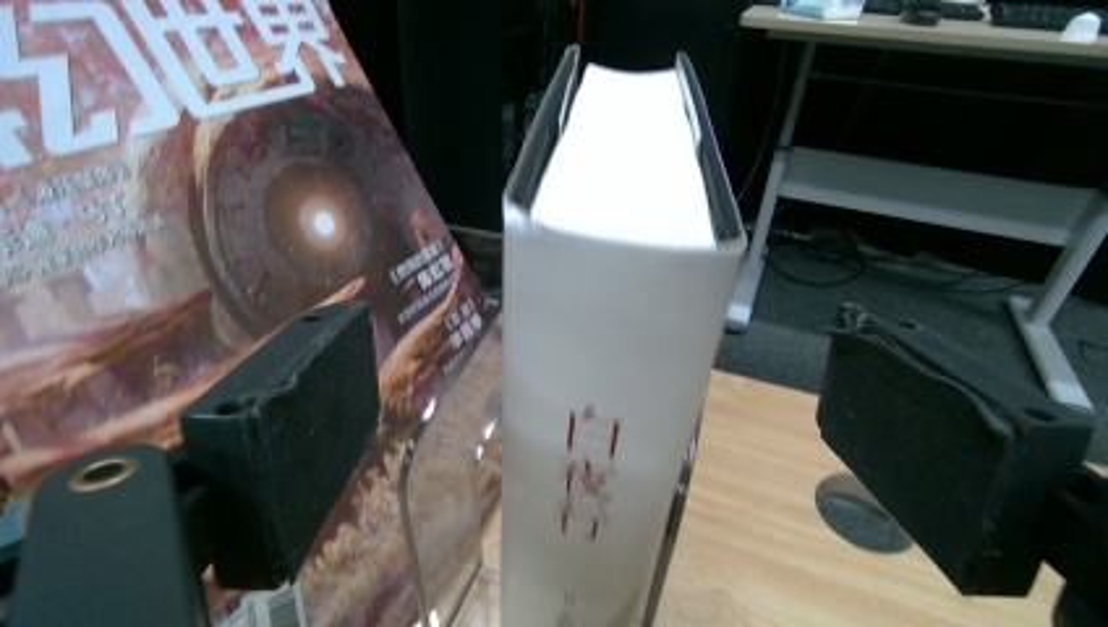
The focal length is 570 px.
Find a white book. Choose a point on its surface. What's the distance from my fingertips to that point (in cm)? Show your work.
Where the fingertips would meet: at (597, 346), depth ≈ 11.2 cm
White book: at (615, 393), depth ≈ 9.9 cm
Ahead = object depth - fingertip depth = 9.9 - 11.2 = -1.3 cm
Right of the fingertips ≈ 0.2 cm
Down from the fingertips ≈ 0.7 cm
Straight-line distance = sqrt(ahead^2 + right^2 + down^2) = sqrt((-1.3)^2 + 0.2^2 + 0.7^2) = 1.5 cm
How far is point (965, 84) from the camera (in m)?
1.400
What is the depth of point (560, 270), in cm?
8.9
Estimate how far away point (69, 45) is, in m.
0.166
